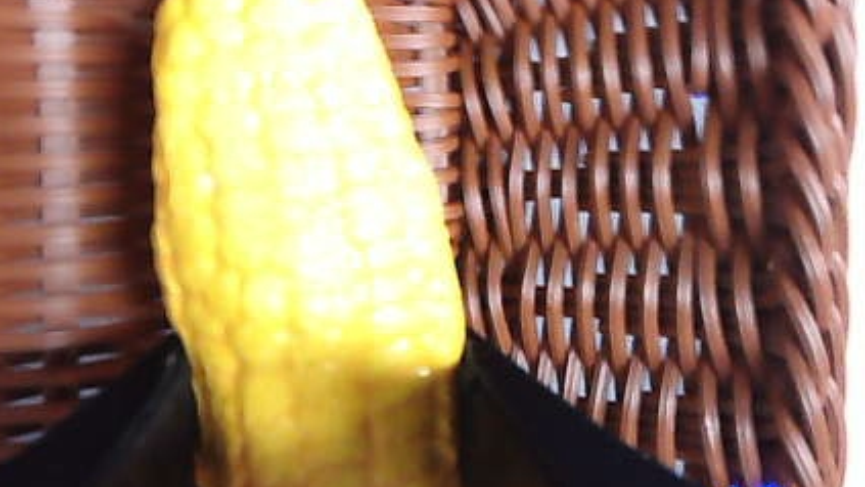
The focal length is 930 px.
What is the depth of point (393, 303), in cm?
11.9
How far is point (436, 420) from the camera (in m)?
0.120
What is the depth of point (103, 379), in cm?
16.1
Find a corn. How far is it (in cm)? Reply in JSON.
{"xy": [299, 232], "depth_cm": 11.6}
